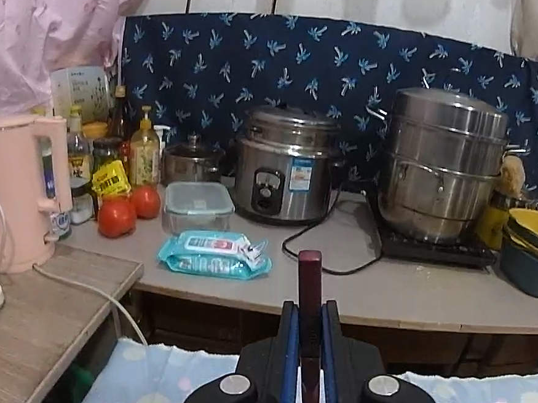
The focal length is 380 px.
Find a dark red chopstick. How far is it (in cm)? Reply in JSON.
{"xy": [309, 293], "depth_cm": 11.7}
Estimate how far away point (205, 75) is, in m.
1.061
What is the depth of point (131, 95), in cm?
107.8
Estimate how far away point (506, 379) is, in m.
0.511
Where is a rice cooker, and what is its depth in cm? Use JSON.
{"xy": [288, 182], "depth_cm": 84.6}
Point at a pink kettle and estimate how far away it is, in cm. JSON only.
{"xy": [20, 194], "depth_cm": 46.4}
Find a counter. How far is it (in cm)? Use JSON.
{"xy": [371, 287], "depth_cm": 69.5}
